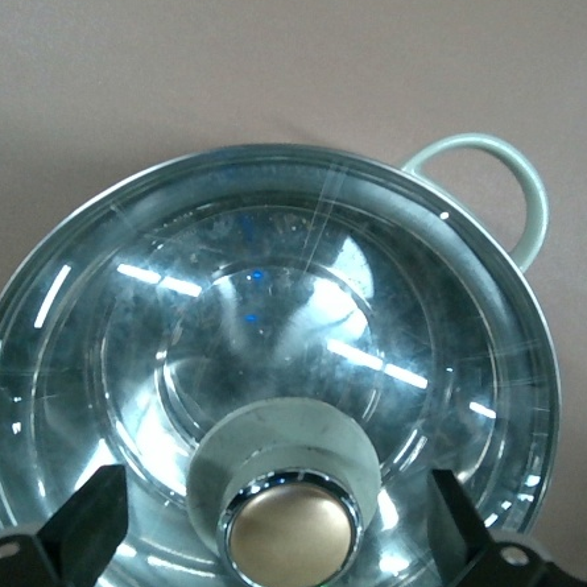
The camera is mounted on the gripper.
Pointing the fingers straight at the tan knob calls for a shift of 0.4 centimeters right and 0.7 centimeters down.
